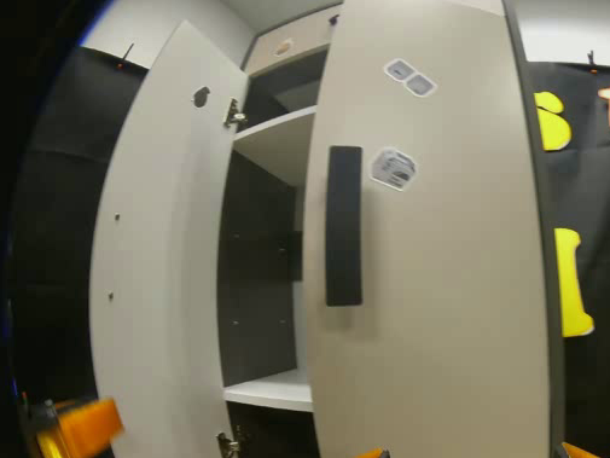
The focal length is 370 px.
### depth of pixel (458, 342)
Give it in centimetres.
The depth is 24.3 centimetres.

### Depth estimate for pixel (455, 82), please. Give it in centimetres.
Close to 32.0 centimetres.

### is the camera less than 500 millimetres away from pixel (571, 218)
no

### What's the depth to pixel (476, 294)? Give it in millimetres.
The camera is 252 millimetres from pixel (476, 294).

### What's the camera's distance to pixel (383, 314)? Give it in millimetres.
Roughly 261 millimetres.

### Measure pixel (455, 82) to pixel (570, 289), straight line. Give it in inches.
Around 24.1 inches, point to point.

